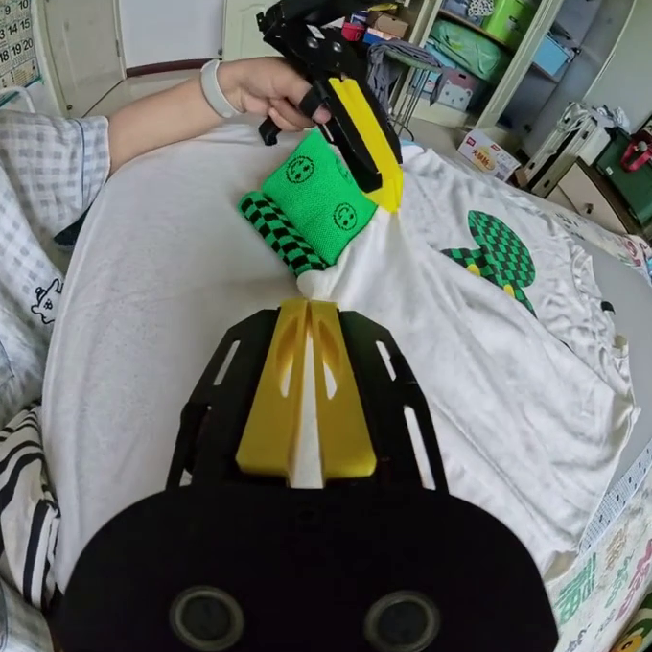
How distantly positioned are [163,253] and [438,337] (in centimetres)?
25.1

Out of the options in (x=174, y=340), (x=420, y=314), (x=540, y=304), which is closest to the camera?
(x=174, y=340)

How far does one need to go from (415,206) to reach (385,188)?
0.446ft

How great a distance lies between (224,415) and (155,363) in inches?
5.33

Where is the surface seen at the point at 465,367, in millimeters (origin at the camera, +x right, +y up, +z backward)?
(124, -38, -222)

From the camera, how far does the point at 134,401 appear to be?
0.16 meters

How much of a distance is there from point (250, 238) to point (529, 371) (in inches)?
12.10

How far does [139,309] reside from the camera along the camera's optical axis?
0.18 m

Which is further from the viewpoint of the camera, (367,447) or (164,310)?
(164,310)

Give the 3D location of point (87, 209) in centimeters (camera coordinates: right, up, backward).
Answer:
(-26.5, 12.6, -21.1)

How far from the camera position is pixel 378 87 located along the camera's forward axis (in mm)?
1272

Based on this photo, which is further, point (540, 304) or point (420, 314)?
point (540, 304)

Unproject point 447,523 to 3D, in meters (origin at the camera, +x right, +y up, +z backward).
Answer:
(0.025, -0.041, -0.045)

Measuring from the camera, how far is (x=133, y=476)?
0.451ft

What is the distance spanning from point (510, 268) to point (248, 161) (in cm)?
35.1

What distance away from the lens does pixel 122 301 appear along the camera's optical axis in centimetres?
17.9

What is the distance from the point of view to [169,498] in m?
0.05

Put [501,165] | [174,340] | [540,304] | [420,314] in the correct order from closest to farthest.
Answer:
[174,340] → [420,314] → [540,304] → [501,165]

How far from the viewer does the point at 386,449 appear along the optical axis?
0.07 metres

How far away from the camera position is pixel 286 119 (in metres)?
0.20

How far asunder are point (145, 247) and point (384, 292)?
0.22 m

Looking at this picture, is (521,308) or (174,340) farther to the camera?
(521,308)

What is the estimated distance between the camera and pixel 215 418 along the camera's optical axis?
70 mm
